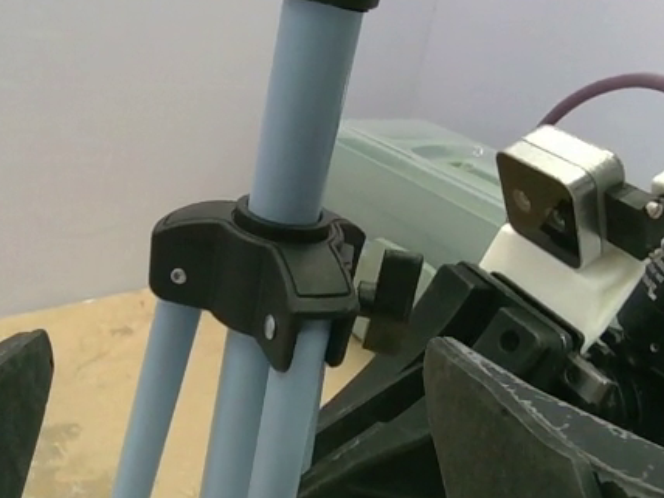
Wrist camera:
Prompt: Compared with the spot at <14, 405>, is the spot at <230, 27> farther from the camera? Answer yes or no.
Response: Yes.

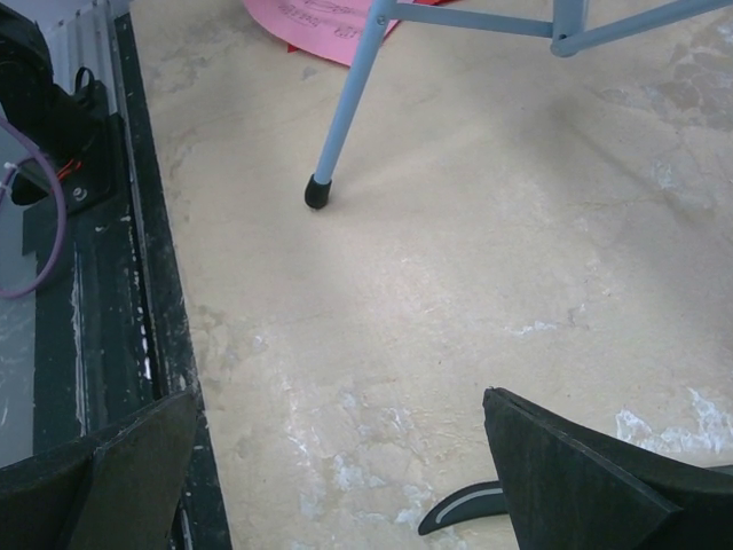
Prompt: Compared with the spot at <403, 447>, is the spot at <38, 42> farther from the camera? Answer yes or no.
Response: Yes.

